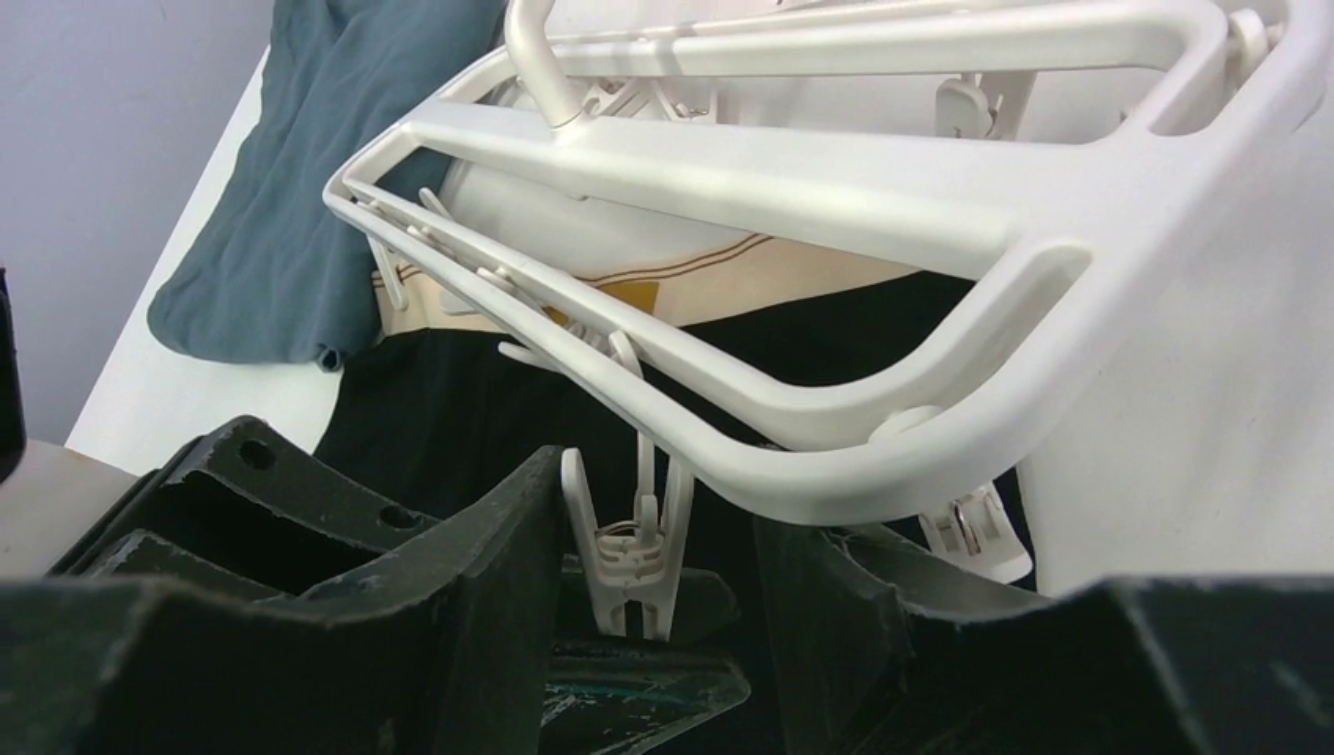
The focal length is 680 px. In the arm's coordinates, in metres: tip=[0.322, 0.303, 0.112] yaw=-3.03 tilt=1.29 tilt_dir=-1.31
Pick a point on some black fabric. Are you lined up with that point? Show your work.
Black fabric: pixel (447, 412)
Going straight down, the gripper lands at: (790, 522)
Offset right in the picture ≈ -0.158 m
Offset up in the picture ≈ 0.061 m
Picture right, in the arm's axes = (cos(yaw), sin(yaw)) = (cos(-3.03), sin(-3.03)) = (-0.994, -0.111)
Picture up, in the arm's axes = (-sin(yaw), cos(yaw)) = (0.111, -0.994)
Move = offset right × picture right + offset up × picture up = -0.158 × (-0.994, -0.111) + 0.061 × (0.111, -0.994) = (0.164, -0.043) m
Target = tip + move = (0.322, 0.303) + (0.164, -0.043) = (0.486, 0.260) m
Distance to move = √(0.164² + (-0.043)²) = 0.170 m
Lined up (within 0.02 m)? 0.170 ≥ 0.02, so no
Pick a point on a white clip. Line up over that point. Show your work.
White clip: pixel (631, 551)
Going straight down, the gripper lands at: (790, 522)
Offset right in the picture ≈ -0.005 m
Offset up in the picture ≈ -0.020 m
Picture right, in the arm's axes = (cos(yaw), sin(yaw)) = (cos(-3.03), sin(-3.03)) = (-0.994, -0.111)
Picture up, in the arm's axes = (-sin(yaw), cos(yaw)) = (0.111, -0.994)
Move = offset right × picture right + offset up × picture up = -0.005 × (-0.994, -0.111) + (-0.020) × (0.111, -0.994) = (0.003, 0.020) m
Target = tip + move = (0.322, 0.303) + (0.003, 0.020) = (0.325, 0.323) m
Distance to move = √(0.003² + 0.020²) = 0.02022 m
Lined up already (within 0.02 m)? 0.02022 ≥ 0.02, so no
